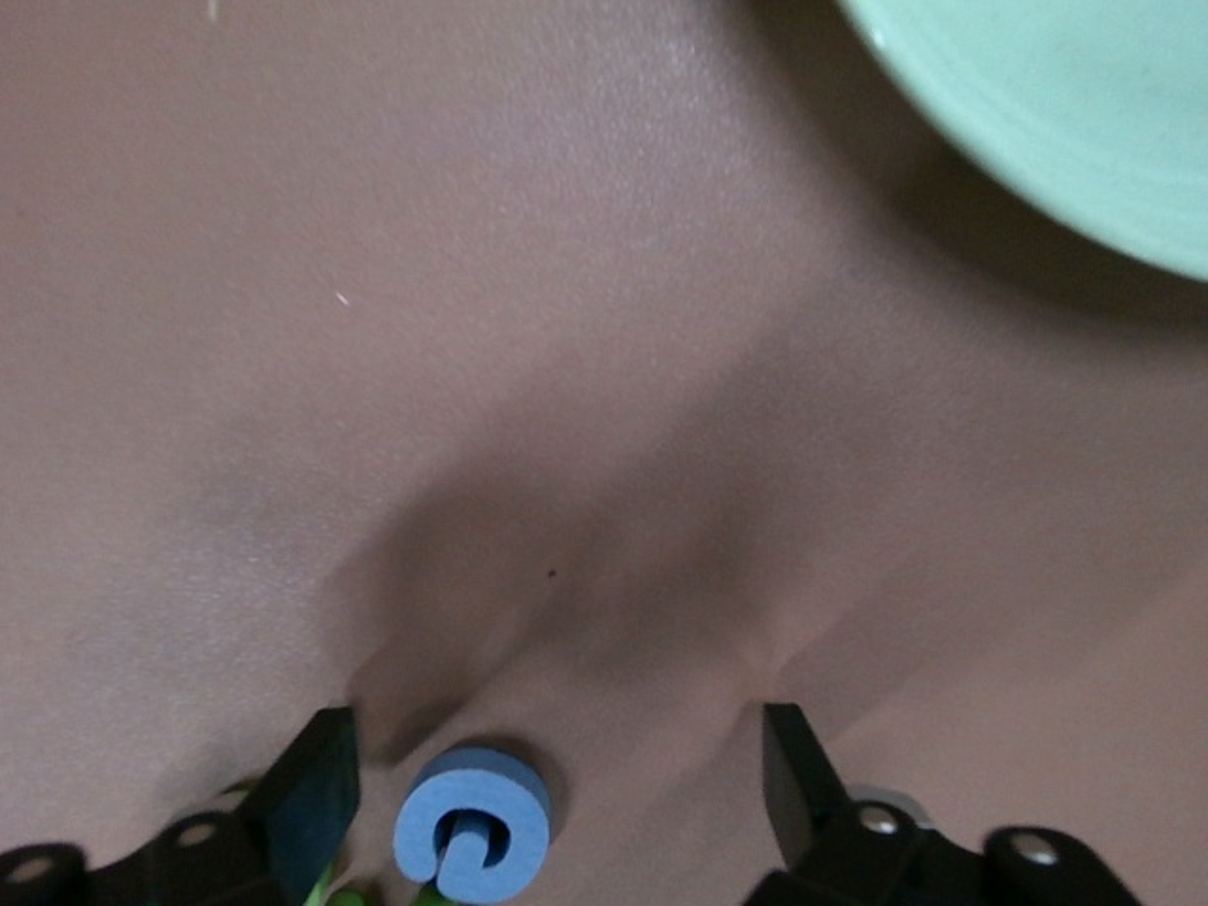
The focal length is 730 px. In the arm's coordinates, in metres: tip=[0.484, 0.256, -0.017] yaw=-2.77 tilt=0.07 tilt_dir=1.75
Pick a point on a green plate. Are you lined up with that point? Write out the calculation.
Green plate: pixel (1076, 99)
Going straight down, the gripper lands at: (560, 721)
Error right in the picture ≈ 0.089 m
Error up in the picture ≈ 0.124 m
Picture right, in the arm's axes = (cos(yaw), sin(yaw)) = (cos(-2.77), sin(-2.77)) = (-0.932, -0.363)
Picture up, in the arm's axes = (-sin(yaw), cos(yaw)) = (0.363, -0.932)
Move = error right * picture right + error up * picture up = 0.089 * (-0.932, -0.363) + 0.124 * (0.363, -0.932) = (-0.038, -0.148) m
New position = tip + move = (0.484, 0.256) + (-0.038, -0.148) = (0.446, 0.108) m
Distance to move = sqrt((-0.038)^2 + (-0.148)^2) = 0.153 m
Lined up (within 0.02 m)? 0.153 >= 0.02, so no
